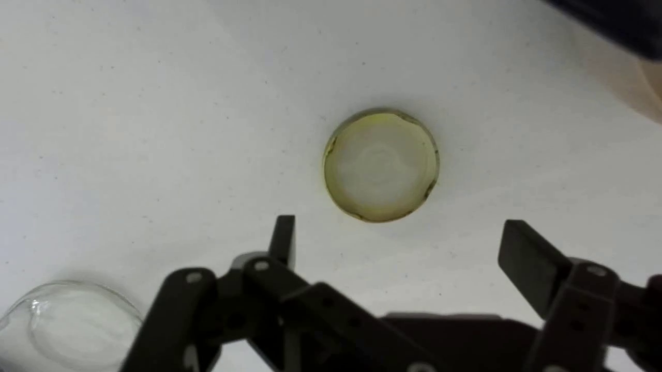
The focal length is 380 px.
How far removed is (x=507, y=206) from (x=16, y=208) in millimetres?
294

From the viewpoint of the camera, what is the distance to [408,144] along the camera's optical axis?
0.220 metres

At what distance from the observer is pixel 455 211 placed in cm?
23.6

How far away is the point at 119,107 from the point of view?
20.5cm

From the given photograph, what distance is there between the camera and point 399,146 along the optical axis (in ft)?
0.722

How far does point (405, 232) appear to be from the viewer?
23.9 centimetres

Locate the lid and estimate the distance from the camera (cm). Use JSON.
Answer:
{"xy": [381, 165], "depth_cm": 22.3}

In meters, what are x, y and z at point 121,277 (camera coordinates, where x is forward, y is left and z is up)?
(0.240, 0.133, -0.057)

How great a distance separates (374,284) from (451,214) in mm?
68

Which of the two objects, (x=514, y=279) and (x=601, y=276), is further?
(x=514, y=279)

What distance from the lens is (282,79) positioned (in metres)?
0.205

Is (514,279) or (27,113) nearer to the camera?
(514,279)

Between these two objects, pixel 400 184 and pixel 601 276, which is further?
pixel 400 184

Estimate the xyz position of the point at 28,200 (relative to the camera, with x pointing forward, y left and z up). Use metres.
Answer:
(0.220, 0.176, -0.007)

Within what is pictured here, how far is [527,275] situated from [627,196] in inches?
6.01

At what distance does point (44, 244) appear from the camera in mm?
230

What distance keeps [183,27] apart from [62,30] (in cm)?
6.0

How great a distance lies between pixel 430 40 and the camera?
0.664 ft
